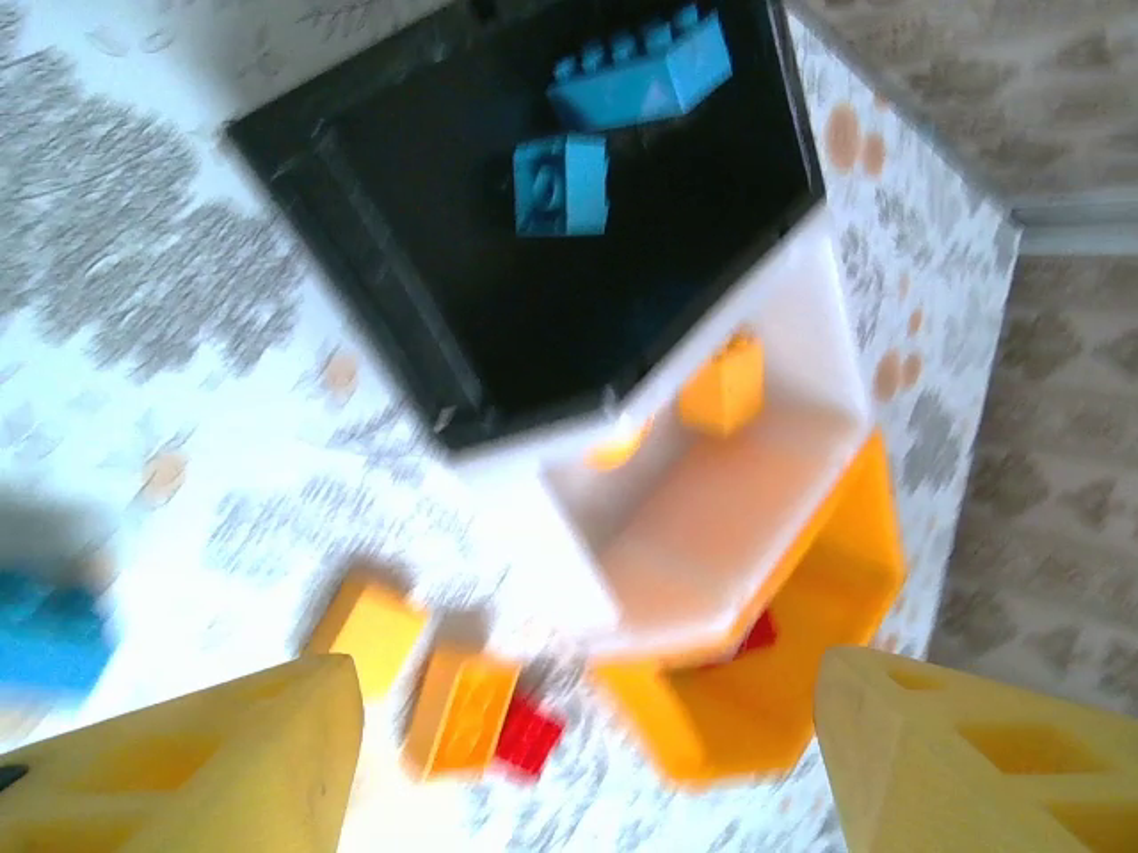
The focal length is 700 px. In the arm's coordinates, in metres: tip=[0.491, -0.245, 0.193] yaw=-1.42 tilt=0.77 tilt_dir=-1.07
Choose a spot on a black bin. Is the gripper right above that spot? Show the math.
Black bin: at (447, 233)
Going straight down, the gripper lands at: (219, 460)
Gap right in the image: about 0.085 m
Gap up in the image: about 0.072 m
Image right, in the arm's axes = (cos(yaw), sin(yaw)) = (cos(-1.42), sin(-1.42)) = (0.150, -0.989)
Image up, in the arm's axes = (-sin(yaw), cos(yaw)) = (0.989, 0.150)
Move = gap right * image right + gap up * image up = 0.085 * (0.150, -0.989) + 0.072 * (0.989, 0.150) = (0.084, -0.073) m
New position = tip + move = (0.491, -0.245) + (0.084, -0.073) = (0.575, -0.318) m
Length of the move = sqrt(0.084^2 + (-0.073)^2) = 0.111 m
Lined up (within 0.02 m)? 0.111 >= 0.02, so no
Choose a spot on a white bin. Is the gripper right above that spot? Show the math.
White bin: at (712, 516)
Going straight down, the gripper lands at: (219, 460)
Gap right in the image: about 0.185 m
Gap up in the image: about -0.051 m
Image right, in the arm's axes = (cos(yaw), sin(yaw)) = (cos(-1.42), sin(-1.42)) = (0.150, -0.989)
Image up, in the arm's axes = (-sin(yaw), cos(yaw)) = (0.989, 0.150)
Move = gap right * image right + gap up * image up = 0.185 * (0.150, -0.989) + (-0.051) * (0.989, 0.150) = (-0.023, -0.191) m
New position = tip + move = (0.491, -0.245) + (-0.023, -0.191) = (0.468, -0.436) m
Length of the move = sqrt((-0.023)^2 + (-0.191)^2) = 0.192 m
Lined up (within 0.02 m)? 0.192 >= 0.02, so no
